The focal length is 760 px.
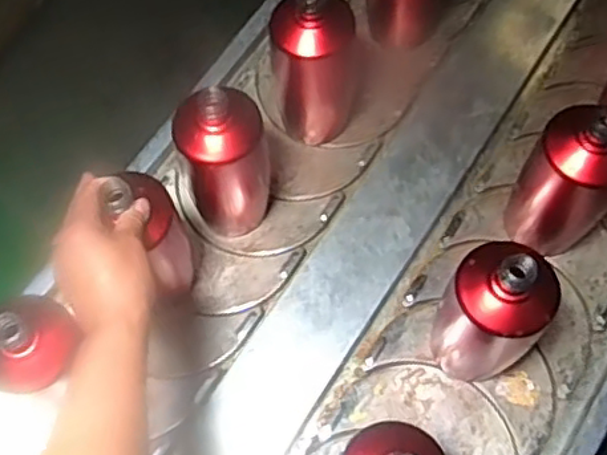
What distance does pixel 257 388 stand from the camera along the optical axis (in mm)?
716

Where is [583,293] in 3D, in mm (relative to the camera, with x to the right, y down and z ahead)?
(276, 66, 762)

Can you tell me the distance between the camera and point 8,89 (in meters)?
1.62

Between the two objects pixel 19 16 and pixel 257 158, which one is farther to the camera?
pixel 19 16

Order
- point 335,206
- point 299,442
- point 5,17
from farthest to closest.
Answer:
point 5,17 > point 335,206 > point 299,442

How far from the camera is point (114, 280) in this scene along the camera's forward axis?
1.721ft

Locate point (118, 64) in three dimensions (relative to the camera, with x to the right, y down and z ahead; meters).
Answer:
(-0.411, -0.364, 1.671)

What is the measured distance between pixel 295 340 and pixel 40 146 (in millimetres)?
1136

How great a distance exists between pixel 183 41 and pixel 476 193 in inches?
40.37

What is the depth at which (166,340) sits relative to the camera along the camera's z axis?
27.95 inches

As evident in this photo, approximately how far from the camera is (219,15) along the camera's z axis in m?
1.62

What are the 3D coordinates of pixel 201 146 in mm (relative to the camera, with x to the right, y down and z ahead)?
(-88, -70, 651)

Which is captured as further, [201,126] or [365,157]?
[365,157]

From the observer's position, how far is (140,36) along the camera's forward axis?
1655mm

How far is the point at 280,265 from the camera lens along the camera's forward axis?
0.78 meters

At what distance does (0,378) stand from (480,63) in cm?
60.7

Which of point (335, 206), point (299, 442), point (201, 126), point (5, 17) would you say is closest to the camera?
point (201, 126)

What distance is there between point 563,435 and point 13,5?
4.524ft

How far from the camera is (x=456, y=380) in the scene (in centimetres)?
72.8

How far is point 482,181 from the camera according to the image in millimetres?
818

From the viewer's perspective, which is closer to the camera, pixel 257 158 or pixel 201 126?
pixel 201 126

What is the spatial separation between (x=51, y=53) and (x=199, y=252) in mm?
1041

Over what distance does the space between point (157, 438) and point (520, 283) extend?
0.36 meters
